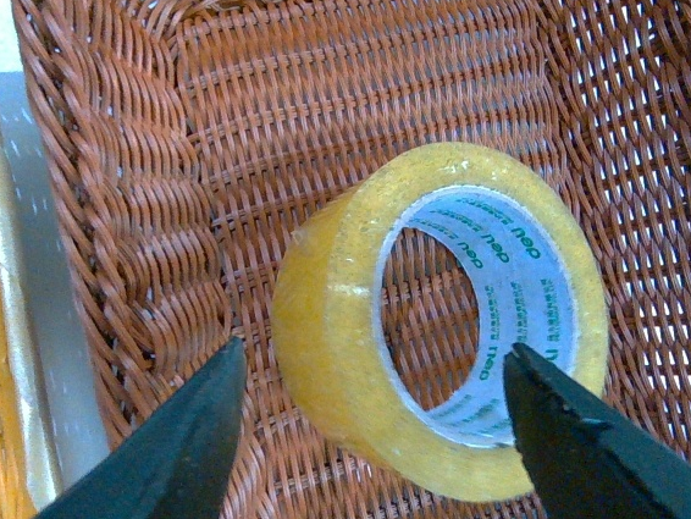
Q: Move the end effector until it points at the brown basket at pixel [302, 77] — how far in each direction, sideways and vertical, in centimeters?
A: left by 1.9 cm and up by 3.0 cm
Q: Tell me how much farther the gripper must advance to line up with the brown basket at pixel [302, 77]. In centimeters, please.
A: 14.5 cm
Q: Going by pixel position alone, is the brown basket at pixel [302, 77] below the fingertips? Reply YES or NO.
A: NO
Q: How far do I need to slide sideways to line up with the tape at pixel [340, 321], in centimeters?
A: left by 0.5 cm
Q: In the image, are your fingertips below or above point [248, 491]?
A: above
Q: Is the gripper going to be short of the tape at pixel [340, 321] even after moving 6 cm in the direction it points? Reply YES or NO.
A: NO
